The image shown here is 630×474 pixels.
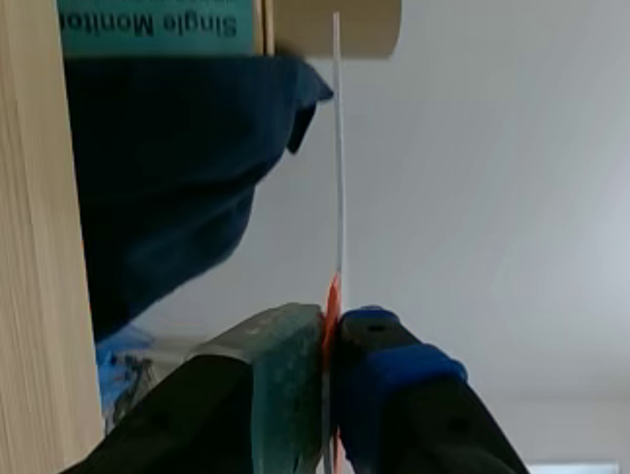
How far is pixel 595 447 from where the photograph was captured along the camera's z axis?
7.860ft

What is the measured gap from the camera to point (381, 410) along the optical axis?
0.098 meters

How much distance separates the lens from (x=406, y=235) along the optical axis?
161.5cm

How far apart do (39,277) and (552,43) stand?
0.906m

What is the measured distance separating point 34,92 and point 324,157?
98.5 cm

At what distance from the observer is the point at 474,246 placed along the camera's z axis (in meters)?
1.638

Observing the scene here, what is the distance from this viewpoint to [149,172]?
0.551 meters

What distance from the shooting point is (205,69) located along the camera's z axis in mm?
535

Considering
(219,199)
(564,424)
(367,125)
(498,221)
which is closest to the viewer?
(219,199)

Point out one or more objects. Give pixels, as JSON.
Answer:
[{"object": "paddle", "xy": [338, 143]}]

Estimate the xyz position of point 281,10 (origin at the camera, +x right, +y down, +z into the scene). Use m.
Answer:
(-0.022, -0.162, 0.572)

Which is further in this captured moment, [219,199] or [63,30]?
[219,199]

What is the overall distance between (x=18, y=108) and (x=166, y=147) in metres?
0.141

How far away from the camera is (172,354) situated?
208.4cm

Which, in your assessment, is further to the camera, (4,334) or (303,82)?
(303,82)

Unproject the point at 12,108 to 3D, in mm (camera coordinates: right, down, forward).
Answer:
(-149, -63, 404)

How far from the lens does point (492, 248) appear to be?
5.385 feet

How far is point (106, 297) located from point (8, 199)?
23.4 centimetres
